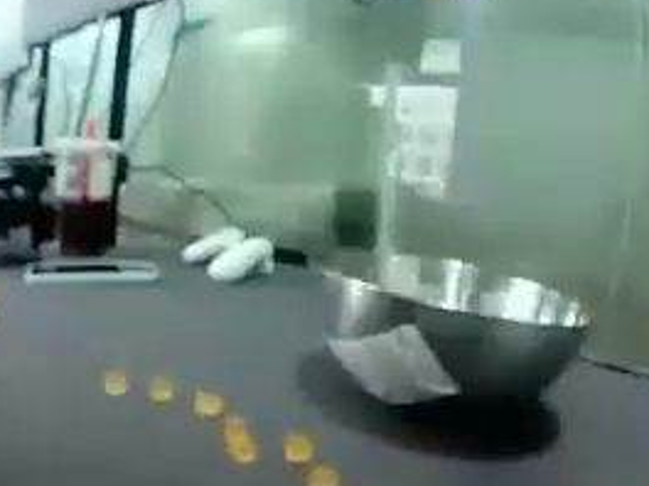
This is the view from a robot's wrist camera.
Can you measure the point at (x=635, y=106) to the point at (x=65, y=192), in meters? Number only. 0.804
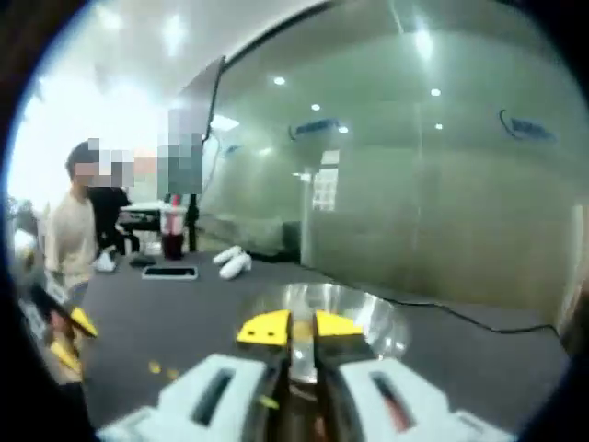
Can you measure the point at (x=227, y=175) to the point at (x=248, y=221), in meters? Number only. 0.357
